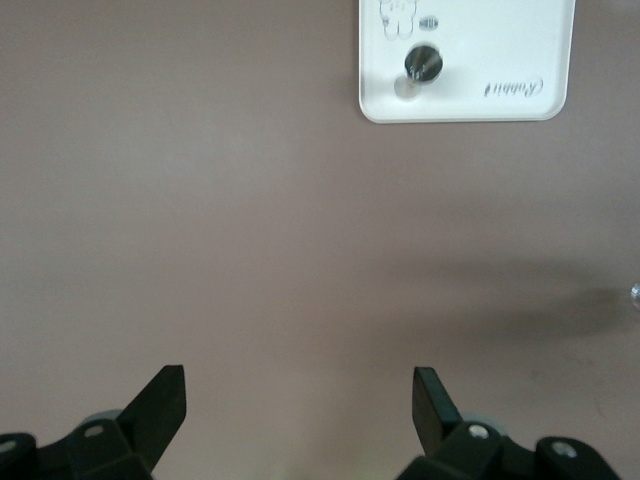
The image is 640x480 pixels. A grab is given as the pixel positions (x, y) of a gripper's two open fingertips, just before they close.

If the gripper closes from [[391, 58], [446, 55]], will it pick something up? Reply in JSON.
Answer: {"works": true}

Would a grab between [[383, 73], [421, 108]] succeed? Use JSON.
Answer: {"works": false, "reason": "slips"}

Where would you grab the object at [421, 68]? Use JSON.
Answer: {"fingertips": [[399, 52], [438, 86]]}

